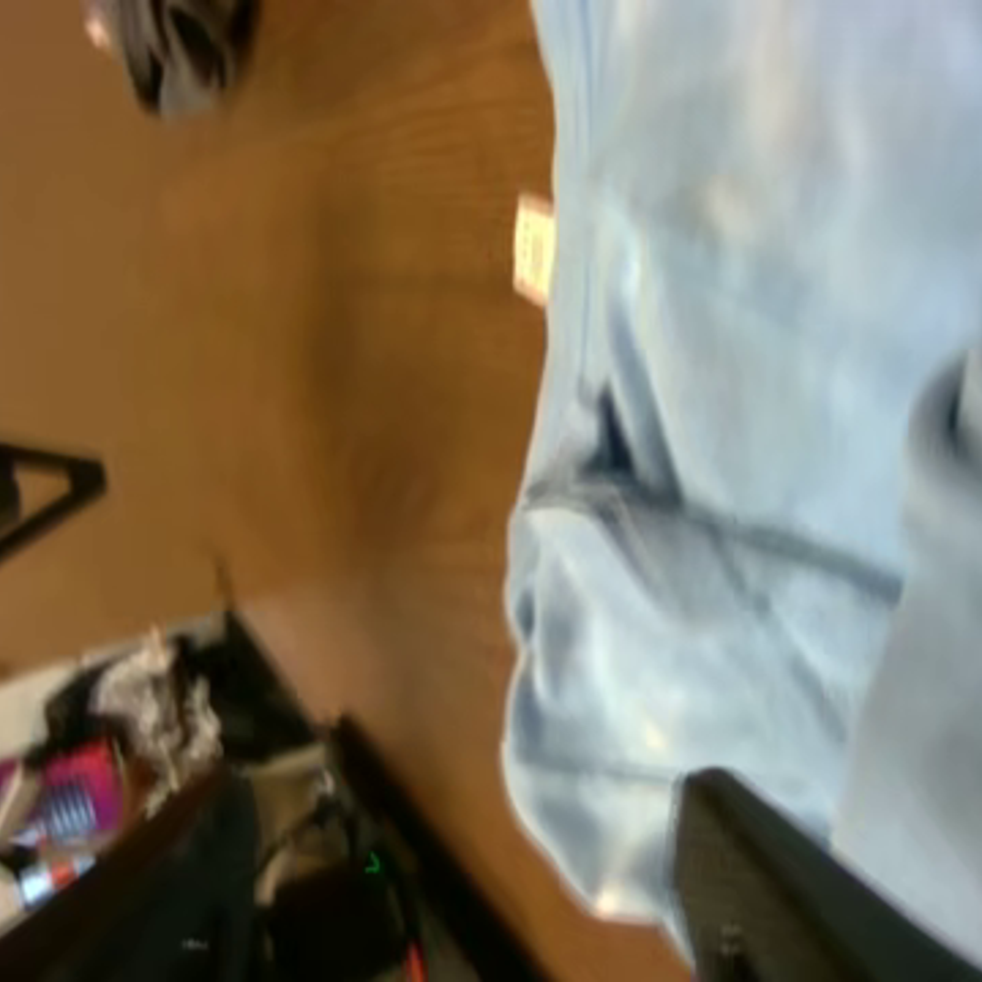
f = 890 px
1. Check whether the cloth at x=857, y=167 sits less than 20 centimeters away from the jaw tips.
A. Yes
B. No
A. Yes
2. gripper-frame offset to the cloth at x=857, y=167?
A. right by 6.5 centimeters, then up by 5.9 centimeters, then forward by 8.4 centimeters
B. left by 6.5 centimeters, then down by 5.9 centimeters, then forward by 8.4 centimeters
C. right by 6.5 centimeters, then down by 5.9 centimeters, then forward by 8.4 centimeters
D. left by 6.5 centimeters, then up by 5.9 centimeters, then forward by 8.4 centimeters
A. right by 6.5 centimeters, then up by 5.9 centimeters, then forward by 8.4 centimeters
